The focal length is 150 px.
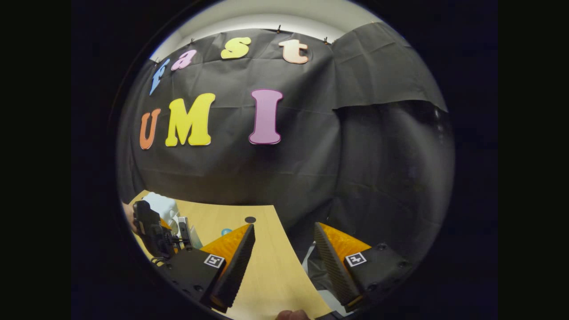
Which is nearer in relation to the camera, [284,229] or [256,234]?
[256,234]

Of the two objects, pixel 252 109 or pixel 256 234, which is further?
pixel 252 109

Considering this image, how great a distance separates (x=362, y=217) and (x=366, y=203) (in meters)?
0.10

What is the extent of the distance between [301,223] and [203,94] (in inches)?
43.74

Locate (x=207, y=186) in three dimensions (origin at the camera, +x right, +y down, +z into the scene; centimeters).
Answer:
(-44.9, 15.5, 68.3)

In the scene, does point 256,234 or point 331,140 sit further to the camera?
point 331,140

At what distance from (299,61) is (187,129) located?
2.752 feet

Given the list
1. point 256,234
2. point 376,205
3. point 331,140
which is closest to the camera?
point 256,234

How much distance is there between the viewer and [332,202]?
915 mm

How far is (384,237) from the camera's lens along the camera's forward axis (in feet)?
1.68

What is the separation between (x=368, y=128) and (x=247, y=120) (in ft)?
2.16

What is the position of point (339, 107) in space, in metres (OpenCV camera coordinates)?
(0.332, -0.398, 0.791)

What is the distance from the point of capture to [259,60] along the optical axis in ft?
2.08

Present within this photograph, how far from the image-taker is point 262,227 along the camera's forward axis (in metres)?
0.57

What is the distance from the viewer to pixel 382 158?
59.5 cm

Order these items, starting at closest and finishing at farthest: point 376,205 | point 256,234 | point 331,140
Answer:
point 256,234
point 376,205
point 331,140

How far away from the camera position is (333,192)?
92.1cm

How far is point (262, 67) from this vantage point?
2.124 feet

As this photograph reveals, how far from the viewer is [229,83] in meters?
0.62

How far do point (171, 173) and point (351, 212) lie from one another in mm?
1120

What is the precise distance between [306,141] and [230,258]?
77.3 cm

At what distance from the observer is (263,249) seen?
0.42m

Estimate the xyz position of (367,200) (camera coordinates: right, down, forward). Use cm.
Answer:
(44.8, 24.5, 66.7)
